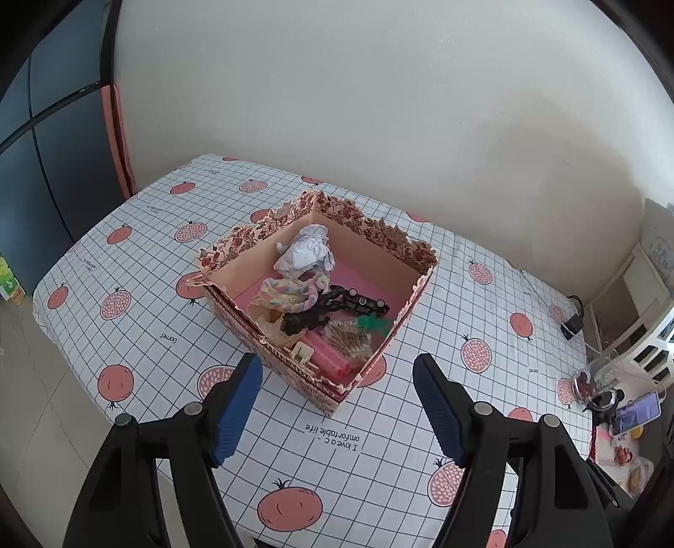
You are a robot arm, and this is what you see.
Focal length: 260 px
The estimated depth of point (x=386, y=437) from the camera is 28.4 cm.
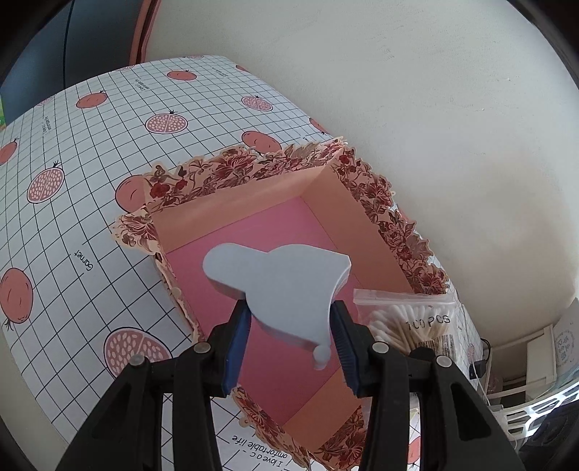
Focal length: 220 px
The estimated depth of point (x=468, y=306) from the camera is 52.9 cm.
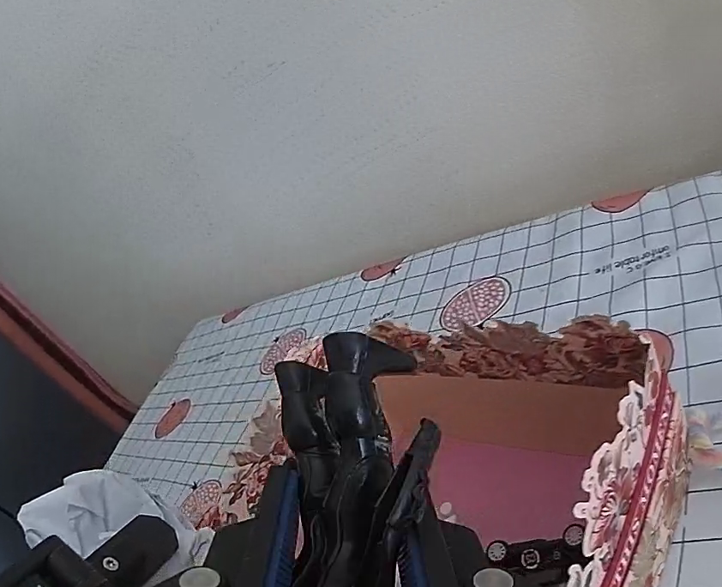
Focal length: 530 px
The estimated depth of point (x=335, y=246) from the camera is 73.4 cm.
